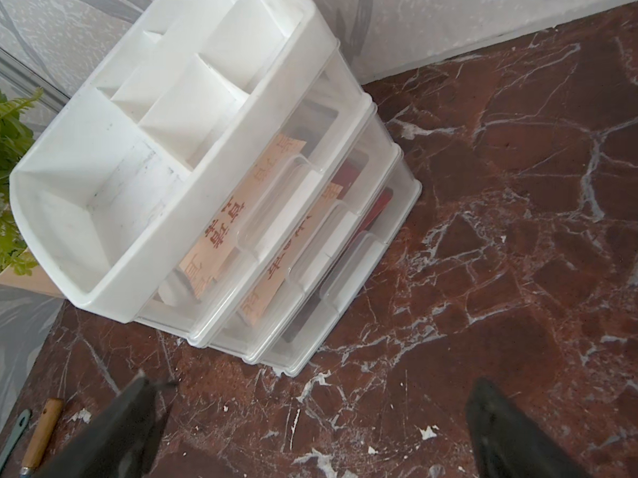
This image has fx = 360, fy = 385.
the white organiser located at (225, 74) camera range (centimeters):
28
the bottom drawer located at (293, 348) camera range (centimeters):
35
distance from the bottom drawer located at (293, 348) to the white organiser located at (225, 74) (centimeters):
25
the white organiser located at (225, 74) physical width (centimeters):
31
